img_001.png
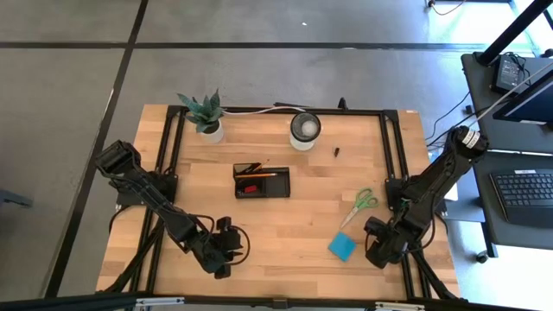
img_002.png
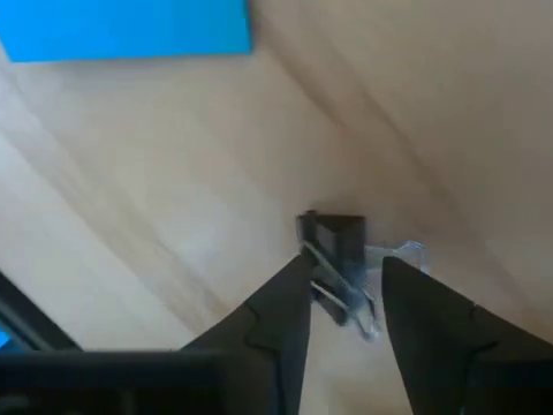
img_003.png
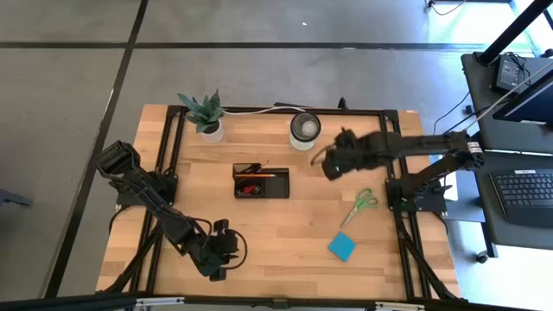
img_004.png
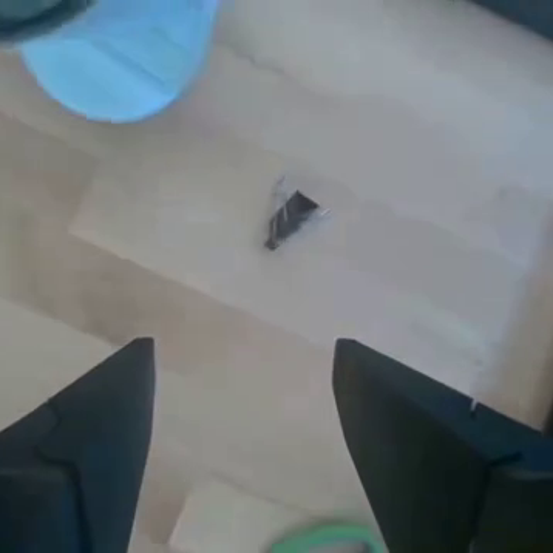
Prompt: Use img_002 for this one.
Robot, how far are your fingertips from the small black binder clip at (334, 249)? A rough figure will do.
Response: 9mm.

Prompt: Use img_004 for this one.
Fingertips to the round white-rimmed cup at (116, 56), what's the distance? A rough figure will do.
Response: 239mm.

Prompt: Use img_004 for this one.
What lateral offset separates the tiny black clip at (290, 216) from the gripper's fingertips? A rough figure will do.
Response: 38mm to the right.

